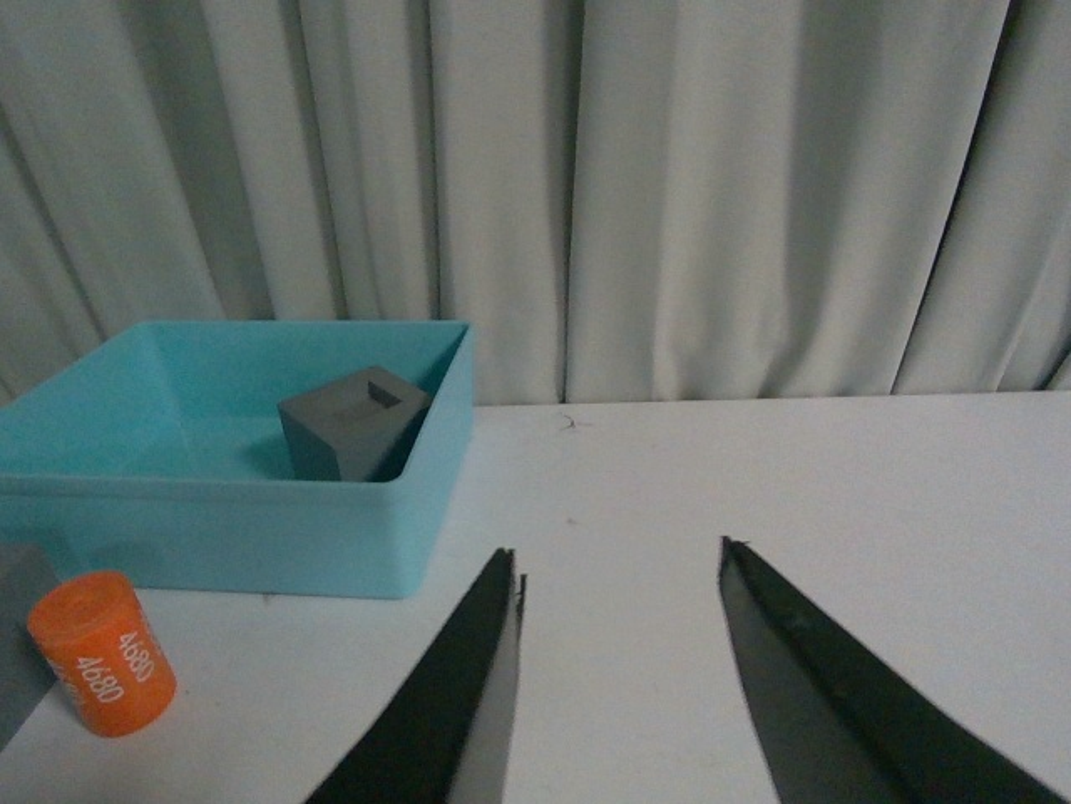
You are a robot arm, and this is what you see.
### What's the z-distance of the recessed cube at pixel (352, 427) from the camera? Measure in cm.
47.9 centimeters

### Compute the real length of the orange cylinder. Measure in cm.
9.1 centimeters

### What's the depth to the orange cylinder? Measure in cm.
32.9 centimeters

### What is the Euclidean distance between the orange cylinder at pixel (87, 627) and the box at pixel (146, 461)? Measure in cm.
29.5 centimeters

